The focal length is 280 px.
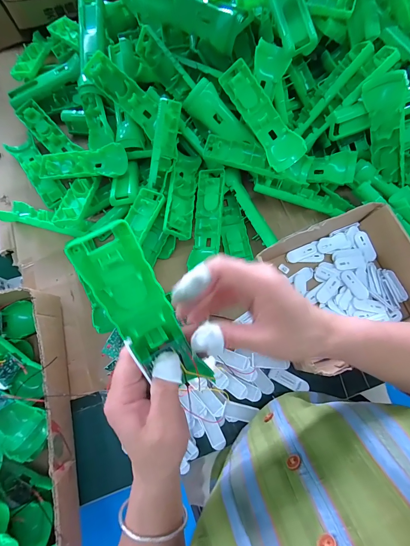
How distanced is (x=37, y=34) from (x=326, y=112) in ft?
1.968

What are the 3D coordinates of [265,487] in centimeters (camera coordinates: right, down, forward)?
(5.1, 18.0, 23.0)

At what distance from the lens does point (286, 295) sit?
200mm

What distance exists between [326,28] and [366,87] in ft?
0.373

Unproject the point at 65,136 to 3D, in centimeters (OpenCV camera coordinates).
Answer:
(-25.5, -25.1, 50.5)

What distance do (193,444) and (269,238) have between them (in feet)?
1.015

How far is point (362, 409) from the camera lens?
24.4 centimetres

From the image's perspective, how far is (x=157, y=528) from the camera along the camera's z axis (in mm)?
229

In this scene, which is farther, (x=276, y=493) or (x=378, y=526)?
(x=276, y=493)

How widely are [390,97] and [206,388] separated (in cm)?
45.1

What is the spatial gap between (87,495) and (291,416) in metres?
0.300

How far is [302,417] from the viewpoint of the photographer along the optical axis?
28.1 centimetres

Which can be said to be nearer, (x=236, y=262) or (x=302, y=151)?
(x=236, y=262)

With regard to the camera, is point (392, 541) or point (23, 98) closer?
point (392, 541)

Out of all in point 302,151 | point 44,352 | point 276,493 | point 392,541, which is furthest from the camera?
point 302,151

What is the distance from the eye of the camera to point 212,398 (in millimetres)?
375

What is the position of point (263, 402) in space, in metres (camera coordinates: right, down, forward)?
(0.082, 0.181, 0.385)

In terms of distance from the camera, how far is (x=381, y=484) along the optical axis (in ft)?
0.614

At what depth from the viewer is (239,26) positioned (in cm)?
38.3

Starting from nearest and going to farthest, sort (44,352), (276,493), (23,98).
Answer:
(276,493) < (44,352) < (23,98)

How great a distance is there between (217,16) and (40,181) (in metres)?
0.376

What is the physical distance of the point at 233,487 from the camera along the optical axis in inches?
9.65

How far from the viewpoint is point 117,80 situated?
41.3 centimetres
